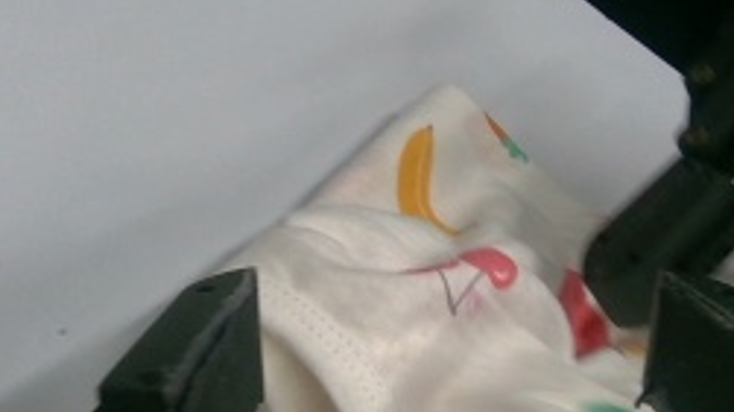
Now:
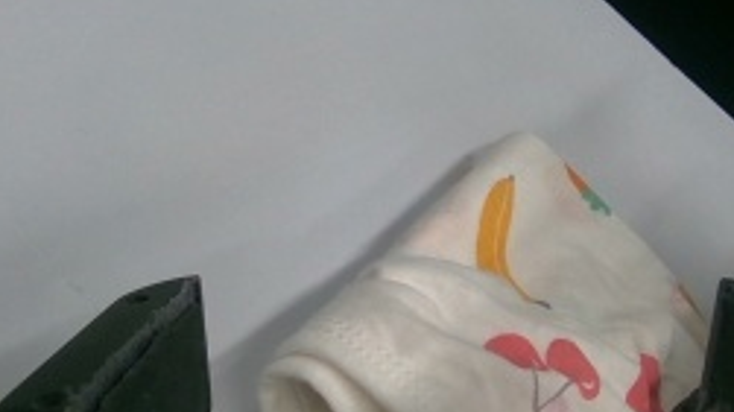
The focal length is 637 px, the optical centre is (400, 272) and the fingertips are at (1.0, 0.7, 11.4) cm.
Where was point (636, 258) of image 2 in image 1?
[559, 195]
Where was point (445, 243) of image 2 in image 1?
[363, 193]
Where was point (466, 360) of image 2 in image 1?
[369, 291]
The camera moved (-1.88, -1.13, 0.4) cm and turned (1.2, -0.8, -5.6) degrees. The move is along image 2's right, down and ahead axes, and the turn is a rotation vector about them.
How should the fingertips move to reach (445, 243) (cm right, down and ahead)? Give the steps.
Match in image 1: (363, 193)
Lens distortion: small
Corrected for the turn = (363, 193) rotated by (-1.2, 0.8, 5.6) degrees = (379, 204)
Disparity in x = 379 − 445 = -66 px
Pixels from centre = 379 − 400 = -21 px
Depth = (focal length × move right − pixels from centre × move ahead) ÷ disparity = (637 × (-1.88) − (-21) × 0.4) ÷ (-66) = (-1197.56 − (-8.4)) ÷ (-66) = -1189.16 ÷ (-66) = 18.0 cm
Right of the camera = (x − centre x) × depth ÷ focal length = (445 − 400) × 18.0 ÷ 637 = 1.3 cm
Down from the camera = (y − centre y) × depth ÷ focal length = (243 − 272) × 18.0 ÷ 637 = -0.8 cm
Offset = (right, down, depth) − fingertips = (1.3, -0.8, 18.0) − (1.0, 0.7, 11.4) = (0.3, -1.5, 6.6) cm
If I closed now, would that point be between the fingertips? no
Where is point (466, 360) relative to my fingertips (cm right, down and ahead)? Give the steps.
Match in image 1: (369, 291)
Lens distortion: small
Corrected for the turn = (369, 291) rotated by (-1.2, 0.8, 5.6) degrees = (376, 302)
Disparity in x = 376 − 466 = -90 px
Pixels from centre = 376 − 400 = -24 px
Depth = (focal length × move right − pixels from centre × move ahead) ÷ disparity = (637 × (-1.88) − (-24) × 0.4) ÷ (-90) = (-1197.56 − (-9.6)) ÷ (-90) = -1187.96 ÷ (-90) = 13.2 cm
Right of the camera = (x − centre x) × depth ÷ focal length = (466 − 400) × 13.2 ÷ 637 = 1.4 cm
Down from the camera = (y − centre y) × depth ÷ focal length = (360 − 272) × 13.2 ÷ 637 = 1.8 cm
Offset = (right, down, depth) − fingertips = (1.4, 1.8, 13.2) − (1.0, 0.7, 11.4) = (0.4, 1.1, 1.8) cm
If I closed now, would that point be between the fingertips? maybe
